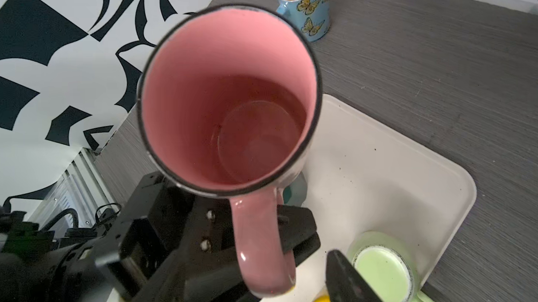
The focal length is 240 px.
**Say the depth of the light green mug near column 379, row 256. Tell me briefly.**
Depth: 261 mm.

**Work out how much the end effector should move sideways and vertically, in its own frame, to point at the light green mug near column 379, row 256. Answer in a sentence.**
The in-plane displacement from the gripper axis to the light green mug near column 379, row 256 amounts to 134 mm right and 150 mm down.

